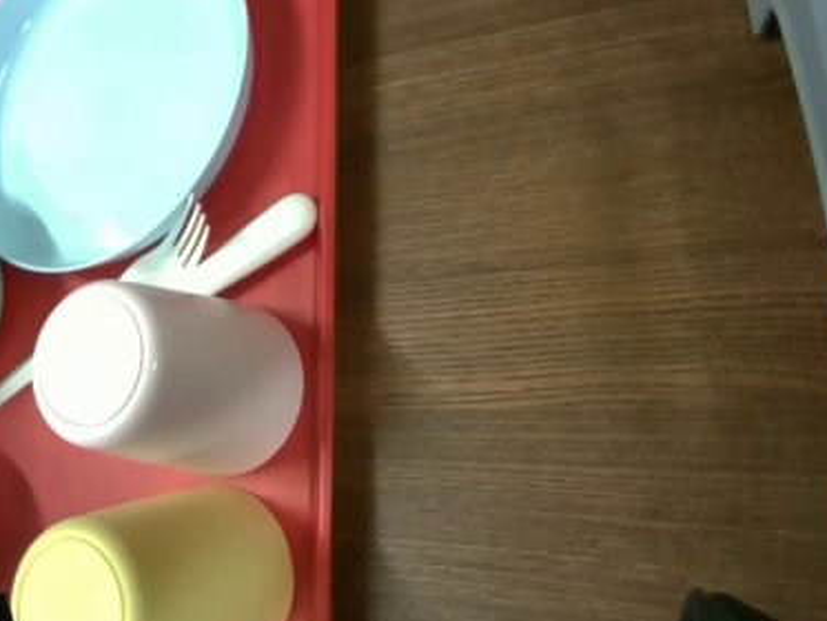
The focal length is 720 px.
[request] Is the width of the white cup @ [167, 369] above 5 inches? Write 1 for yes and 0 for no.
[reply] 0
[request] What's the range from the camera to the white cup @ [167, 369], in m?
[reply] Estimated at 0.231 meters.
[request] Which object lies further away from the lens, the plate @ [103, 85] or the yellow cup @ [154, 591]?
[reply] The plate is farther.
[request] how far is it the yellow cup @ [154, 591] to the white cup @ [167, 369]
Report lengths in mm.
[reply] Approximately 69 millimeters.
